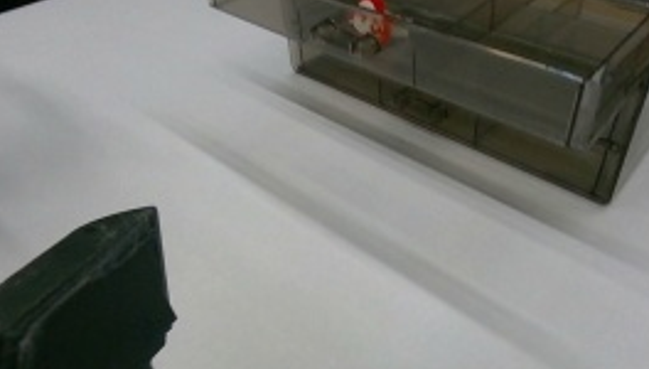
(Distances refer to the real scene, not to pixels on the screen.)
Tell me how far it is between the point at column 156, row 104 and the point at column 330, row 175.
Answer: Just about 14.7 cm.
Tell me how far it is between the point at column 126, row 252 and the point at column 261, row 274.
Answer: Just about 18.1 cm.
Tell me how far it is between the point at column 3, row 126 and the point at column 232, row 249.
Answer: Just about 20.5 cm.
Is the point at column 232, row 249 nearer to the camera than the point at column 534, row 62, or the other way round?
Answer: The point at column 534, row 62 is nearer the lens.
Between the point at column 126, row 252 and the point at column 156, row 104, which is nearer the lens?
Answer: The point at column 126, row 252 is closer to the camera.
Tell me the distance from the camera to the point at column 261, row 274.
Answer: Approximately 25.2 cm.
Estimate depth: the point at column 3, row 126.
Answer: I'd estimate 36.9 cm.
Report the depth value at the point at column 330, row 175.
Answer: Maybe 30.2 cm.
